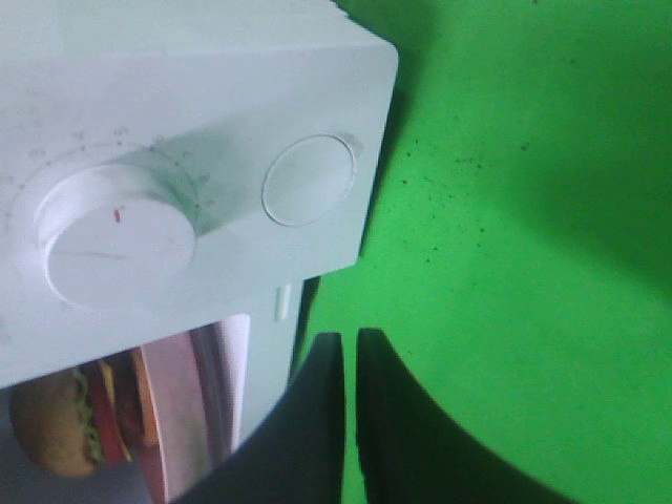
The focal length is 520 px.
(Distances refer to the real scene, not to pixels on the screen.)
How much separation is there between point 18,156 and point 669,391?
0.165 m

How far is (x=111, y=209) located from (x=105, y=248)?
1.1cm

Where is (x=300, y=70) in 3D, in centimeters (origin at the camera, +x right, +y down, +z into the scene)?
(-1.0, -4.5, 14.5)

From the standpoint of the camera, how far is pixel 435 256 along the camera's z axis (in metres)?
0.194

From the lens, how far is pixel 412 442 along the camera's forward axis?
75mm

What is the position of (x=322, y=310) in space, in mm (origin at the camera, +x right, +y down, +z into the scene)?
(-7, 39, 261)

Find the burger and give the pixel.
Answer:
[58, 426]

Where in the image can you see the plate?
[173,419]

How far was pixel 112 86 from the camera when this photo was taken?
0.122 meters

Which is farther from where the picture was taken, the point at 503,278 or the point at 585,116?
the point at 503,278

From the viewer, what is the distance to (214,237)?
0.163 metres

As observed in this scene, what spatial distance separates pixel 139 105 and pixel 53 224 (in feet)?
0.112

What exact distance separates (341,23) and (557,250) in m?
0.097

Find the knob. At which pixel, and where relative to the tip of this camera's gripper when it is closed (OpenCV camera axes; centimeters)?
(116, 236), offset (-5.3, -3.0, 0.7)

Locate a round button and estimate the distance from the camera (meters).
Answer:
[307, 182], 0.169 meters

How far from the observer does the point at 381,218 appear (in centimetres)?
21.0

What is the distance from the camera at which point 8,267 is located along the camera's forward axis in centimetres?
13.4

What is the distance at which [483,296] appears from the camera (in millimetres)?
178

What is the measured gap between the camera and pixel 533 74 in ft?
0.482

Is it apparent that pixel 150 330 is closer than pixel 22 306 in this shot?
No

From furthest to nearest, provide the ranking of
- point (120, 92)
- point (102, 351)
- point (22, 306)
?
point (102, 351) > point (22, 306) > point (120, 92)
